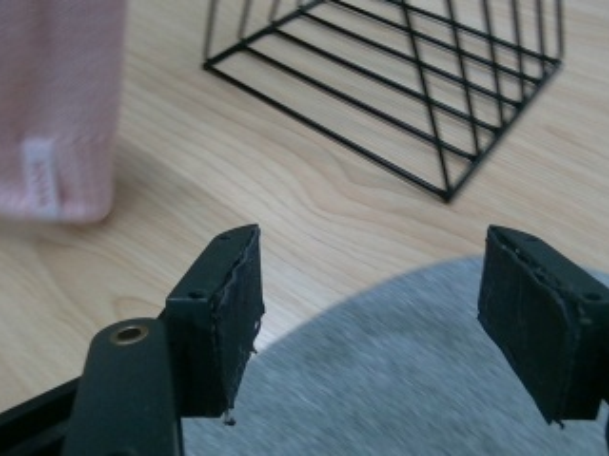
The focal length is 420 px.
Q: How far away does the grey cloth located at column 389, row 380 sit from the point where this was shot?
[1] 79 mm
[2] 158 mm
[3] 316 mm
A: [2]
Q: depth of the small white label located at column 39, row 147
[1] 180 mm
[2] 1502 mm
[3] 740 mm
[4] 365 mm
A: [1]
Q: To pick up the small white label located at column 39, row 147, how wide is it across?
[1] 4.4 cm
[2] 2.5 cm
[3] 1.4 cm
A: [3]
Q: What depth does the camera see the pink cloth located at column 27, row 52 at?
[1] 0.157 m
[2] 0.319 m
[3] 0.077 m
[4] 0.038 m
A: [1]
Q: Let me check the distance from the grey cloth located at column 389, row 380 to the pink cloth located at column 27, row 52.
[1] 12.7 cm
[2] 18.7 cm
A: [2]
